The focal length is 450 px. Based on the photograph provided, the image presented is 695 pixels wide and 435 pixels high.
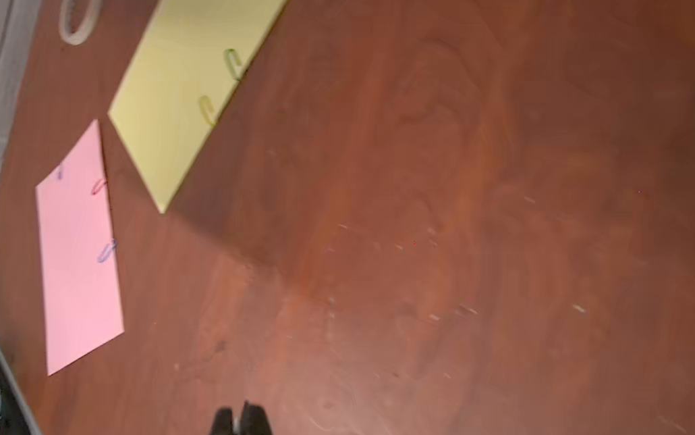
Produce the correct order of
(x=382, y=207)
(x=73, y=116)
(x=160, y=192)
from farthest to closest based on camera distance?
(x=73, y=116) > (x=160, y=192) > (x=382, y=207)

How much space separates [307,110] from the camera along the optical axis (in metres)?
0.280

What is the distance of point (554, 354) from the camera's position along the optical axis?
204 mm

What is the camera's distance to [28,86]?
55.9 cm

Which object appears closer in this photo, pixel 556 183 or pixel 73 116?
pixel 556 183

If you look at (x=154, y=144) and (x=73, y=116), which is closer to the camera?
(x=154, y=144)

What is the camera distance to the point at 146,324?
35.0 centimetres

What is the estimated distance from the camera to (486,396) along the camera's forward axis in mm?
215

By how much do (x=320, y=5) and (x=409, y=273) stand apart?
163 millimetres

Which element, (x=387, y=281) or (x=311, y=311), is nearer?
(x=387, y=281)

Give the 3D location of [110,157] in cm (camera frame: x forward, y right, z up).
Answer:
(41.3, -23.7, 5.6)

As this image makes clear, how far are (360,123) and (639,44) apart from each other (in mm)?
120

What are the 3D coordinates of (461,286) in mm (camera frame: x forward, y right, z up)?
(224, 48, -28)

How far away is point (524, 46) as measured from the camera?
0.711 feet

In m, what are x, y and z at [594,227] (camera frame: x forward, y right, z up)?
(0.200, 0.090, -0.002)

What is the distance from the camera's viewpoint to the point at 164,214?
13.85 inches

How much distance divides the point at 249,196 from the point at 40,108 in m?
0.426

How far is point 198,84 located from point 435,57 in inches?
7.69

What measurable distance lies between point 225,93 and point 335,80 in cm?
9.9

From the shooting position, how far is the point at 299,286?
10.68 inches

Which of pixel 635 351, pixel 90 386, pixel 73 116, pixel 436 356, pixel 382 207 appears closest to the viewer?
pixel 635 351

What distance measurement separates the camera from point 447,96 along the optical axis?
0.234m

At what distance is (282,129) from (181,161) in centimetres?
10.7
